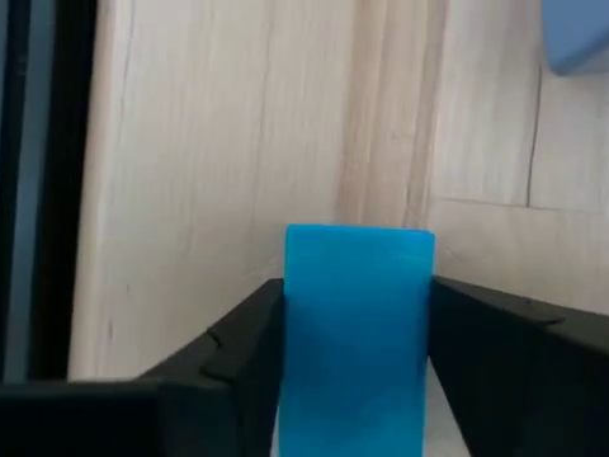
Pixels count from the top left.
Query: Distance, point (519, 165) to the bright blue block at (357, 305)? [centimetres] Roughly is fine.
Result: 6 cm.
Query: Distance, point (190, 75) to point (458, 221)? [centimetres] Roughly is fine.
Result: 8 cm.
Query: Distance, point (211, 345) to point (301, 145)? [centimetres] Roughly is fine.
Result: 6 cm.
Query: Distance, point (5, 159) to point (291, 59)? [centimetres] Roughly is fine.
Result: 8 cm.
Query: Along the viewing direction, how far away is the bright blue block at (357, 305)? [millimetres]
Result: 95 mm.
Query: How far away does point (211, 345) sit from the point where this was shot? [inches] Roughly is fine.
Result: 3 in.
